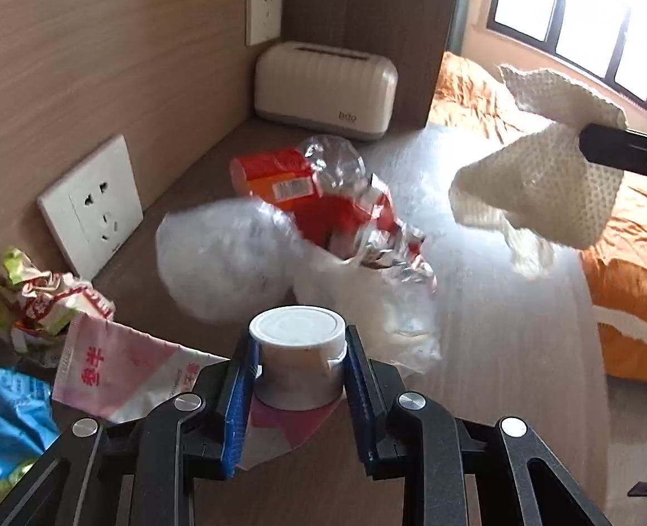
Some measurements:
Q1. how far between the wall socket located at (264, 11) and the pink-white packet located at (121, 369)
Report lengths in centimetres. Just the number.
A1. 40.3

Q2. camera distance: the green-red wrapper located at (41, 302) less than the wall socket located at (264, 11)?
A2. Yes

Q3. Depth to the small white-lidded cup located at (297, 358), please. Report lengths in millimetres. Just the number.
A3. 98

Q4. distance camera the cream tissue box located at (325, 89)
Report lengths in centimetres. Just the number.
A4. 36.0

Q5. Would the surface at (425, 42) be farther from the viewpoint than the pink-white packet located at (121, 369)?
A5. Yes

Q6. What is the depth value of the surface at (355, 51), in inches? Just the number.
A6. 15.3

